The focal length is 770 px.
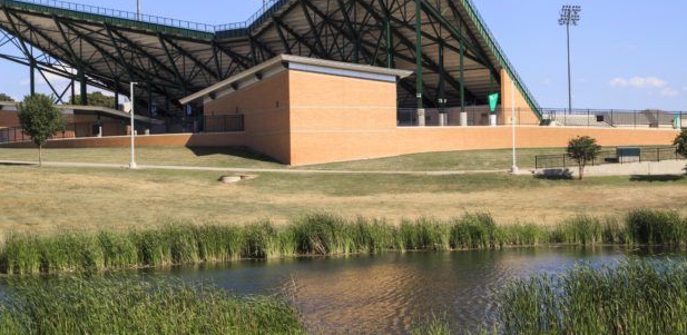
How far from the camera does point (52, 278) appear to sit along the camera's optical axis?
25627 mm

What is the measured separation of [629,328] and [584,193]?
107ft

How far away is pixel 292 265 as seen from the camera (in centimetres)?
2926

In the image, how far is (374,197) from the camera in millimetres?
45960

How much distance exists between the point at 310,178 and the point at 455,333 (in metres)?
34.5

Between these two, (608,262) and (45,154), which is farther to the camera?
(45,154)

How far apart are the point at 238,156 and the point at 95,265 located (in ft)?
121

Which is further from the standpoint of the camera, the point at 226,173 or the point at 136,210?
the point at 226,173

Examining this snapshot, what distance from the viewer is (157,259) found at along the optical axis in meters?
29.1

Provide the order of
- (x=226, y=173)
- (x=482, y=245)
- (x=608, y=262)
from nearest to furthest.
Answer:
(x=608, y=262)
(x=482, y=245)
(x=226, y=173)

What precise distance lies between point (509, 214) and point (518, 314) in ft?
80.4

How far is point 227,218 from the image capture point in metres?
38.4

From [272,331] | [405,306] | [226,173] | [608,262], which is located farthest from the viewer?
[226,173]

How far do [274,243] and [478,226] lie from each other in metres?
8.73

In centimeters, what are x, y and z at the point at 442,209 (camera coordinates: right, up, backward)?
(533, -227, -4151)

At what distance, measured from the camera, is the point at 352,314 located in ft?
68.8

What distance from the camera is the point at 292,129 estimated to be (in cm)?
5914

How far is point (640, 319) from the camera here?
1525 centimetres

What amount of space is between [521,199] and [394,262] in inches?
693

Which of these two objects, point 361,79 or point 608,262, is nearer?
point 608,262

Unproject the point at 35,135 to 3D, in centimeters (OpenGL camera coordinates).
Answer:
(-2209, 232, -5567)

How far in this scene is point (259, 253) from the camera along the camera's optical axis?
3085cm

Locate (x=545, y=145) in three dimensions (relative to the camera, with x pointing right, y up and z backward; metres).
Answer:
(18.30, 2.02, -69.93)
